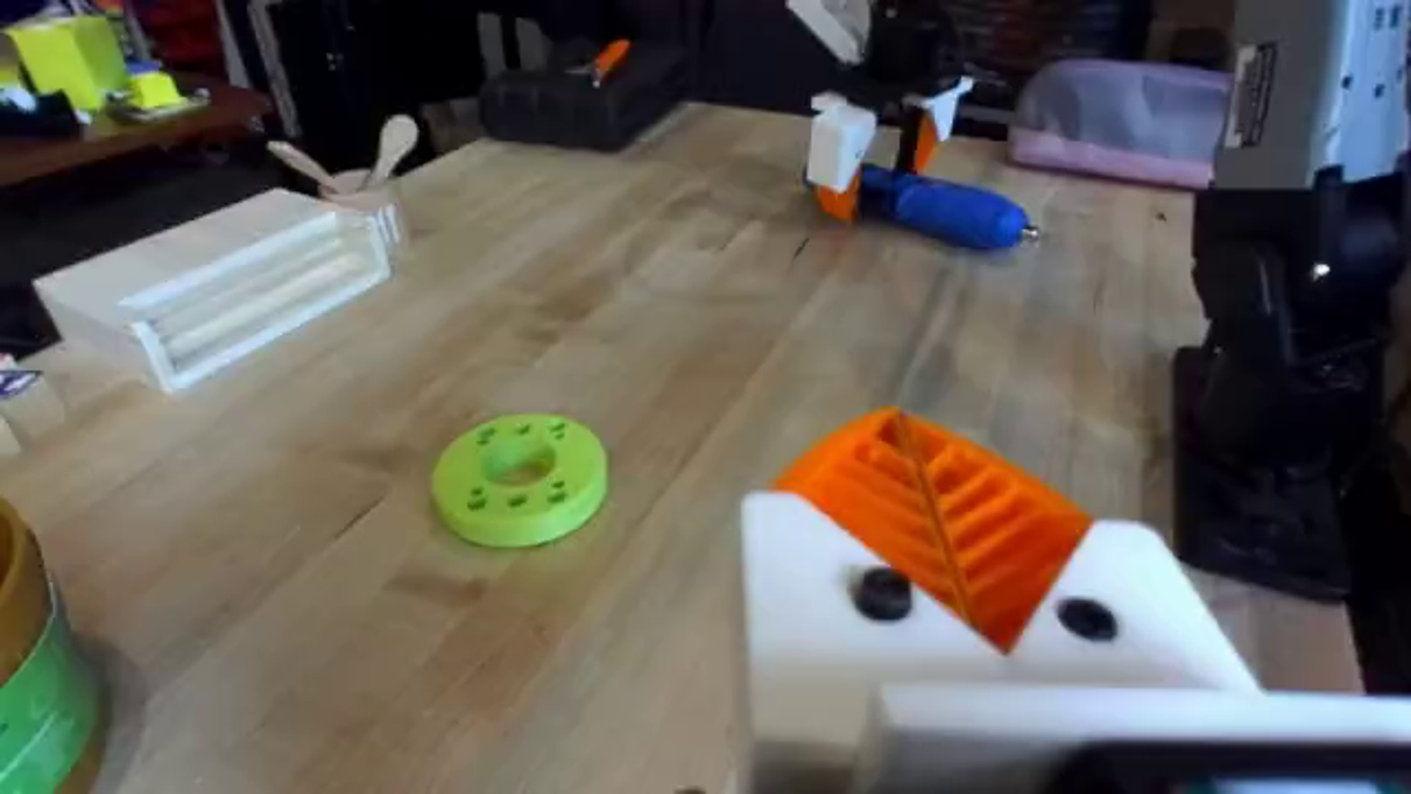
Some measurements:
Q: Check whether the width of the lime-green disc at (521, 470) is under 44 millimeters.
a) No
b) Yes
A: a)
Q: Depth to the lime-green disc at (521, 470), please.
a) 432 millimeters
b) 246 millimeters
A: a)
